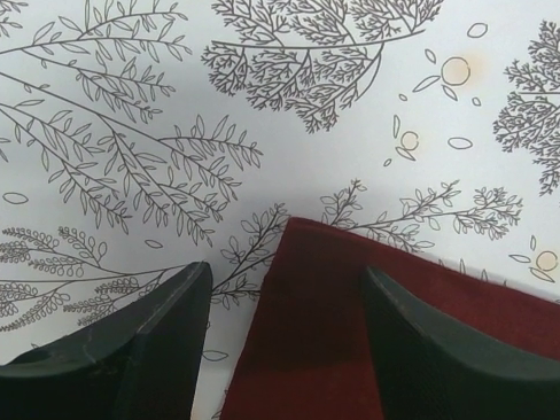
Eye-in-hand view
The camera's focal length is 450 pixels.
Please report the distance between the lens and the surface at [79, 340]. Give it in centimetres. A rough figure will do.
8 centimetres
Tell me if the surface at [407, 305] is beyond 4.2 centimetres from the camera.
yes
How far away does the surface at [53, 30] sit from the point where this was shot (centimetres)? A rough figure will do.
14 centimetres
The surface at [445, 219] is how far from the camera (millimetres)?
149 millimetres
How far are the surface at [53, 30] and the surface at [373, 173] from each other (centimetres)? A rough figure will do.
11 centimetres
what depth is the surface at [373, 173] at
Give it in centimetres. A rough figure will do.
15 centimetres
